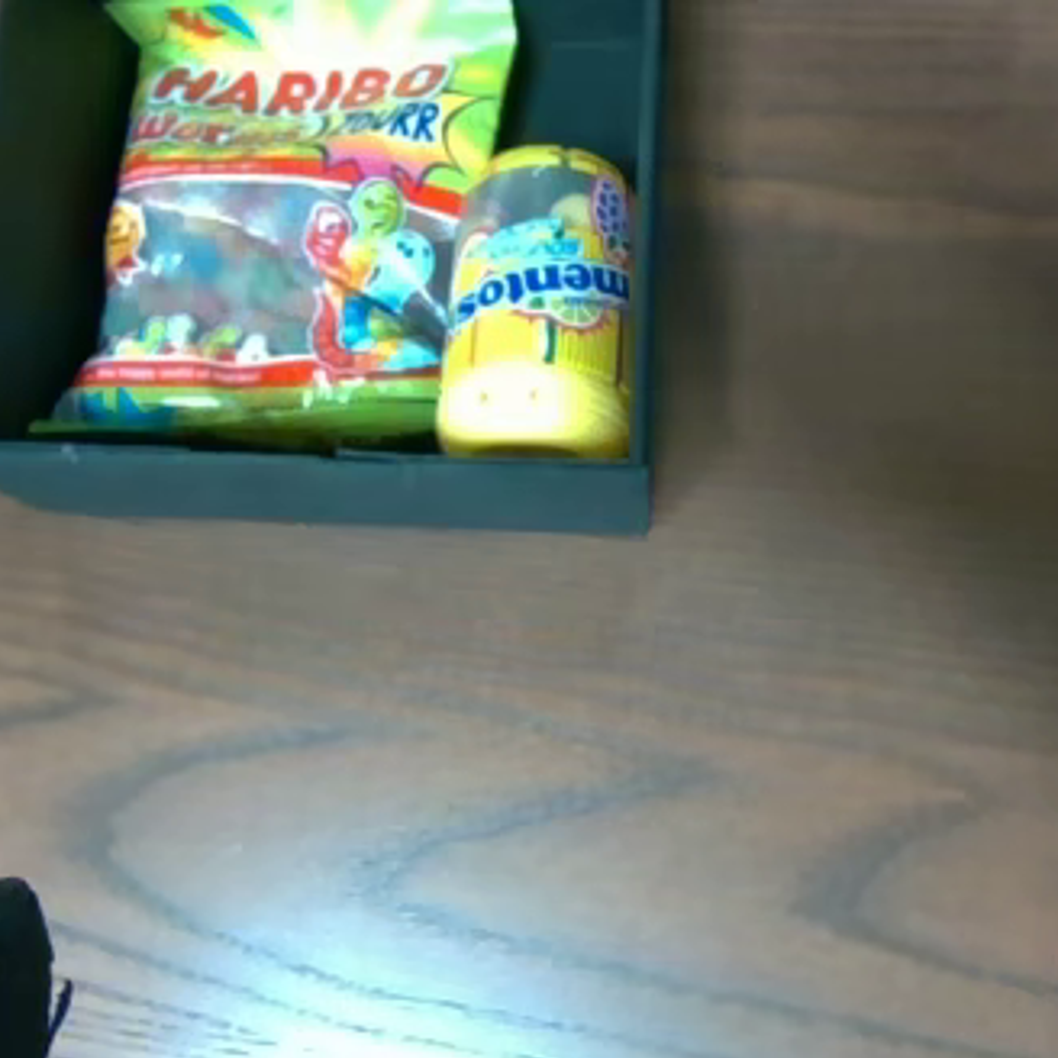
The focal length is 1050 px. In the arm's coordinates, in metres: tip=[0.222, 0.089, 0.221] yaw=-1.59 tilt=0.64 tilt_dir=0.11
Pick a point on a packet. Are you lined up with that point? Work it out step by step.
Packet: at (317, 101)
Where the gripper would land if lowered straight down: (616, 848)
Offset right in the picture ≈ -0.098 m
Offset up in the picture ≈ 0.245 m
Picture right, in the arm's axes = (cos(yaw), sin(yaw)) = (cos(-1.59), sin(-1.59)) = (-0.019, -1.000)
Picture up, in the arm's axes = (-sin(yaw), cos(yaw)) = (1.000, -0.019)
Move = offset right × picture right + offset up × picture up = -0.098 × (-0.019, -1.000) + 0.245 × (1.000, -0.019) = (0.247, 0.093) m
Target = tip + move = (0.222, 0.089) + (0.247, 0.093) = (0.469, 0.182) m
Length of the move = √(0.247² + 0.093²) = 0.264 m
Lined up (within 0.02 m)? 0.264 ≥ 0.02, so no
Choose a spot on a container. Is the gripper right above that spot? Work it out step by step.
Container: at (59, 91)
Where the gripper would land if lowered straight down: (616, 848)
Offset right in the picture ≈ -0.177 m
Offset up in the picture ≈ 0.237 m
Picture right, in the arm's axes = (cos(yaw), sin(yaw)) = (cos(-1.59), sin(-1.59)) = (-0.019, -1.000)
Picture up, in the arm's axes = (-sin(yaw), cos(yaw)) = (1.000, -0.019)
Move = offset right × picture right + offset up × picture up = -0.177 × (-0.019, -1.000) + 0.237 × (1.000, -0.019) = (0.240, 0.172) m
Target = tip + move = (0.222, 0.089) + (0.240, 0.172) = (0.462, 0.261) m
Length of the move = √(0.240² + 0.172²) = 0.295 m
Lined up (within 0.02 m)? 0.295 ≥ 0.02, so no
